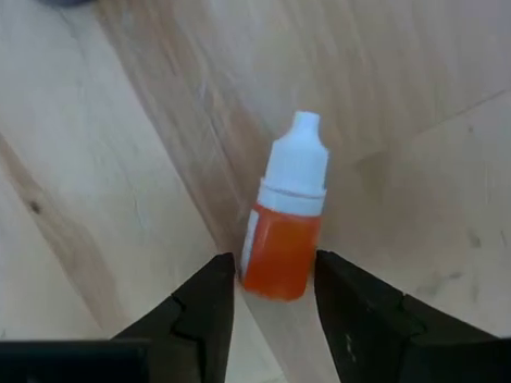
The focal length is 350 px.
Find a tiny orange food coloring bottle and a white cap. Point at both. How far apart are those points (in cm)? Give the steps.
Tiny orange food coloring bottle: pixel (277, 255), depth ≈ 9.6 cm
White cap: pixel (297, 163), depth ≈ 9.4 cm
Difference across the image ≈ 2.5 cm
Depth difference = 9.6 - 9.4 = 0.2 cm
Straight-line distance = √(difference across the image² + depth difference²) = √(2.5² + 0.2²) = 2.5 cm
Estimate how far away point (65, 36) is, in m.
0.101
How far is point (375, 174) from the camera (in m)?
0.108
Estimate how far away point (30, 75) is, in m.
0.103
